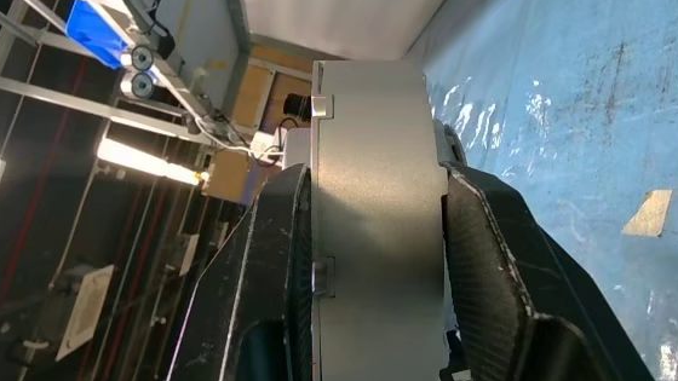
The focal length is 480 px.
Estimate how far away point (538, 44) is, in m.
0.462
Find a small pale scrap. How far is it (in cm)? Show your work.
Location: (647, 223)
Opposite edges: (641, 235), (654, 190)
Size in the image = sqrt((654 - 641)**2 + (235 - 190)**2) = 47 px
Actual size ~ 2.5 cm
Distance from the camera = focal length * actual size / size in the image = 480 * 2.5 / 47 = 25.5 cm
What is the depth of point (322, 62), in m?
0.115
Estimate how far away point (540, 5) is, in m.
0.485
